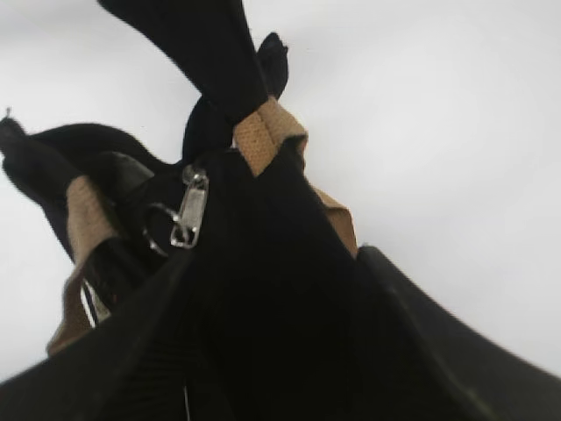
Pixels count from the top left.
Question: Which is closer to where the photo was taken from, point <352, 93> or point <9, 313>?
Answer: Point <9, 313>

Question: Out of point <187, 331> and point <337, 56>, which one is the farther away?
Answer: Point <337, 56>

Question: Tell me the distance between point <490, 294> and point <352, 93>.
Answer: 0.209 m

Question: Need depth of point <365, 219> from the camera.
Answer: 0.365 m

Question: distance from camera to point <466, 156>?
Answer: 0.391 m

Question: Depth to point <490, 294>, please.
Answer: 0.361 m

